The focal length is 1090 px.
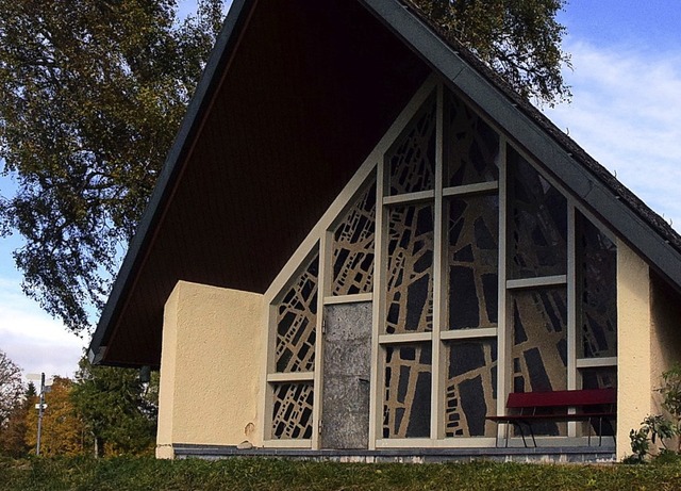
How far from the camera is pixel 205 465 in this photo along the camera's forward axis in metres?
9.62

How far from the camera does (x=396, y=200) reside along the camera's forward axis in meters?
11.5

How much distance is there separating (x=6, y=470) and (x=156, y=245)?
3.10 metres

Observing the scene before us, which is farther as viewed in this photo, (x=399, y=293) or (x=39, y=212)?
(x=39, y=212)

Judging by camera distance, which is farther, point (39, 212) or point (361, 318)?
point (39, 212)

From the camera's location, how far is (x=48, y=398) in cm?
4916

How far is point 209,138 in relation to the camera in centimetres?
1104

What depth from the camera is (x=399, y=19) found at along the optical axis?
30.5ft

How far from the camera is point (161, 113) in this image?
1831 centimetres

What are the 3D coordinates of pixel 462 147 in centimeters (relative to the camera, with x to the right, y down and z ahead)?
(125, -101, 1121)

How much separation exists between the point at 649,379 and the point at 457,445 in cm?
277

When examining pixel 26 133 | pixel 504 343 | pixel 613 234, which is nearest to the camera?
pixel 613 234

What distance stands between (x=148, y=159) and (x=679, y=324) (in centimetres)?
1215

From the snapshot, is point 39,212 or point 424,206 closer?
point 424,206

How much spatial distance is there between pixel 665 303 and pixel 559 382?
1700 mm

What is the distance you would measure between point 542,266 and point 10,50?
39.3 feet

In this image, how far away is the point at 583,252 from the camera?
1000 centimetres

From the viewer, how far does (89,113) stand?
18562mm

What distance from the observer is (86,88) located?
18984 millimetres

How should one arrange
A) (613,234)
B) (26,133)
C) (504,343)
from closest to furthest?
(613,234) → (504,343) → (26,133)

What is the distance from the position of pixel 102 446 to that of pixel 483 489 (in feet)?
111

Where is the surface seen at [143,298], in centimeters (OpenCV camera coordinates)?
(-215, 58, 1185)

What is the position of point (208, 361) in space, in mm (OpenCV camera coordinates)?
(-1452, 1271, 11930)
